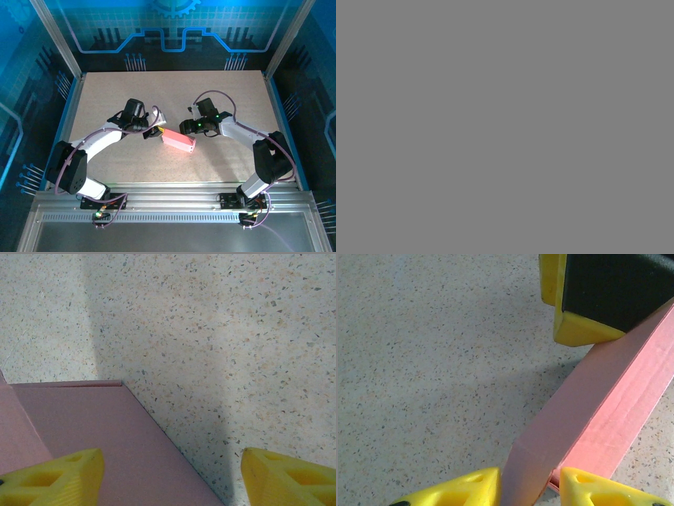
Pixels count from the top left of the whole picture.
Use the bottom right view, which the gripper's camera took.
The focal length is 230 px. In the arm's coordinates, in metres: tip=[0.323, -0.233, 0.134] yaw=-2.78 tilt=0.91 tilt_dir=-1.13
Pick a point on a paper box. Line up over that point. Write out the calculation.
Paper box: at (616, 401)
Spot straight below the gripper: (544, 492)
Error right in the picture ≈ 0.048 m
Error up in the picture ≈ 0.047 m
Picture right, in the arm's axes = (cos(yaw), sin(yaw)) = (cos(-2.78), sin(-2.78)) = (-0.935, -0.354)
Picture up, in the arm's axes = (-sin(yaw), cos(yaw)) = (0.354, -0.935)
Move = error right × picture right + error up × picture up = 0.048 × (-0.935, -0.354) + 0.047 × (0.354, -0.935) = (-0.028, -0.061) m
Goal = tip + move = (0.323, -0.233) + (-0.028, -0.061) = (0.295, -0.294) m
Distance to move = √((-0.028)² + (-0.061)²) = 0.067 m
Lined up before the move (within 0.02 m)? 0.067 ≥ 0.02, so no
